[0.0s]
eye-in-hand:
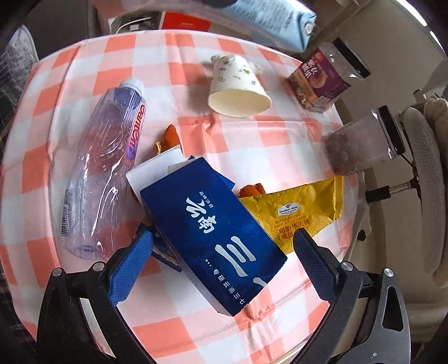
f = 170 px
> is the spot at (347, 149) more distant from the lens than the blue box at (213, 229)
Yep.
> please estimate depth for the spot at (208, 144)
Around 20.7 centimetres.
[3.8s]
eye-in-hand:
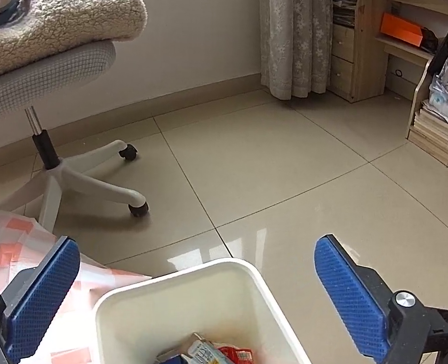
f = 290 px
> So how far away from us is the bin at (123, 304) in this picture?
Around 35.1 centimetres.
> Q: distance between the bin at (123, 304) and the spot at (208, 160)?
Around 71.8 centimetres.
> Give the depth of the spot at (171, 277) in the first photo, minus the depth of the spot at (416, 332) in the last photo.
9.6 centimetres.
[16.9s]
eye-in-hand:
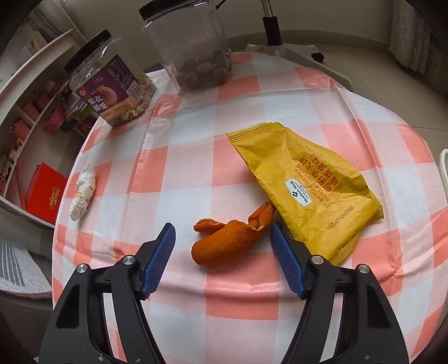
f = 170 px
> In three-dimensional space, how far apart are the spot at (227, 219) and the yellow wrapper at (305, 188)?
Around 6.5 centimetres.
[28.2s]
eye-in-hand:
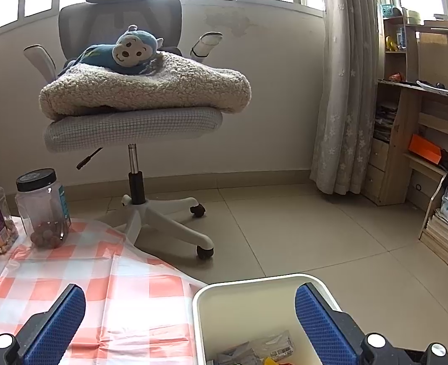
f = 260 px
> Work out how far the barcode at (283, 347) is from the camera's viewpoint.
Around 41.1 centimetres.
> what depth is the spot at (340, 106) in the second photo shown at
Around 127.7 centimetres.
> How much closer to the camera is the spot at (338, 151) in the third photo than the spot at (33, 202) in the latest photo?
28.9 centimetres.
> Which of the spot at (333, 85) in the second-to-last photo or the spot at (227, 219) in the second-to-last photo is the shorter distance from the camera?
The spot at (227, 219) in the second-to-last photo.
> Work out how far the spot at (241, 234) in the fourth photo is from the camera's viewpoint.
Around 103.4 centimetres.
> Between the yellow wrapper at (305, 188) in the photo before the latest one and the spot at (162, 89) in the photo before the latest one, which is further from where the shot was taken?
The spot at (162, 89) in the photo before the latest one.
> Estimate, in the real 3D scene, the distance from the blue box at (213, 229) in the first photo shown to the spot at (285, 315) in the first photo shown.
Around 20.4 centimetres.
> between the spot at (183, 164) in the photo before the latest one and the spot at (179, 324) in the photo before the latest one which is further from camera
The spot at (183, 164) in the photo before the latest one.
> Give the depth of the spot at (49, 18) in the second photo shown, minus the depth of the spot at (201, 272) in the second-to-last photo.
26.4 centimetres.
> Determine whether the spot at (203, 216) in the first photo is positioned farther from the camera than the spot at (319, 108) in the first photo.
Nope.
